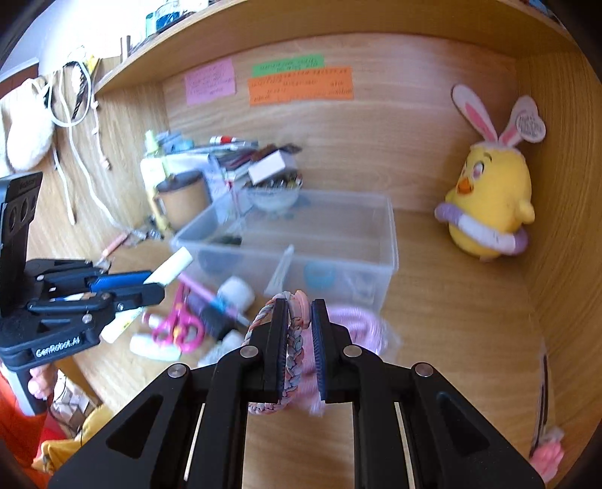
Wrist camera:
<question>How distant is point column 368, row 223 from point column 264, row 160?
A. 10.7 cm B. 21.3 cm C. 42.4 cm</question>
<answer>B. 21.3 cm</answer>
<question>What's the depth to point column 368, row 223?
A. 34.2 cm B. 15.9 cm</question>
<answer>A. 34.2 cm</answer>
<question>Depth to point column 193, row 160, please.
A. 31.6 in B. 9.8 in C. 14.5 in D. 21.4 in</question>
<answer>C. 14.5 in</answer>
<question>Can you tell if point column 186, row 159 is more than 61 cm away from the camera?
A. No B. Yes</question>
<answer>A. No</answer>
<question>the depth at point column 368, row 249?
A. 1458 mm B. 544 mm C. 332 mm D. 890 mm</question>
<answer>C. 332 mm</answer>
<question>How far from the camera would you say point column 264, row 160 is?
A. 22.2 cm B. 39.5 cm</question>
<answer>B. 39.5 cm</answer>
